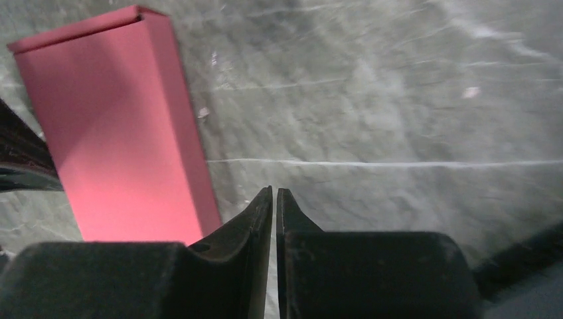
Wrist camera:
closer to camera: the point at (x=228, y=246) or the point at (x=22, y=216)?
the point at (x=228, y=246)

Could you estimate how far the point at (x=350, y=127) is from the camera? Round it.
14 centimetres

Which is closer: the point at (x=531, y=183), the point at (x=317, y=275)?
the point at (x=317, y=275)

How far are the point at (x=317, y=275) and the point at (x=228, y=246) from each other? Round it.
5 centimetres

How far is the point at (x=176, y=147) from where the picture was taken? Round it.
14 centimetres

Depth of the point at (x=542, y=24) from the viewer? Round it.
11 centimetres

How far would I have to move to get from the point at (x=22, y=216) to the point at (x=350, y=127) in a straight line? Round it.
25 centimetres

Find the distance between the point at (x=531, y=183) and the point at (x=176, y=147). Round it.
17 centimetres

